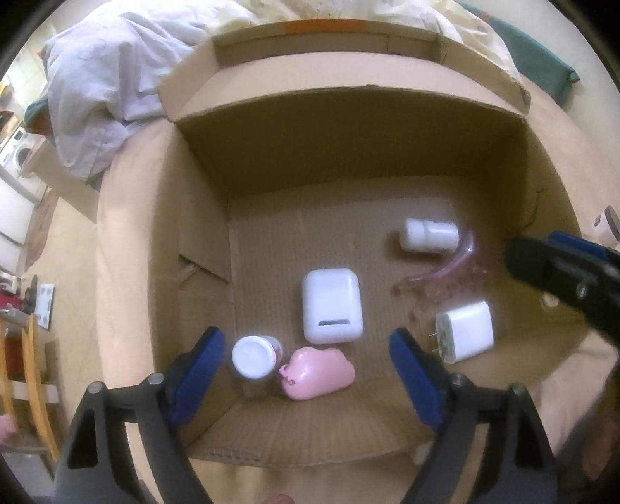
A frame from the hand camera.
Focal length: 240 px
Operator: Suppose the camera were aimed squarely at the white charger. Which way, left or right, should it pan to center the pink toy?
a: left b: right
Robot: a
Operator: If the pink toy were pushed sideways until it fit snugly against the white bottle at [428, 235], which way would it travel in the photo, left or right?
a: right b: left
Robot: a
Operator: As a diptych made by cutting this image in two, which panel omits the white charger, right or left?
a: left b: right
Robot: a
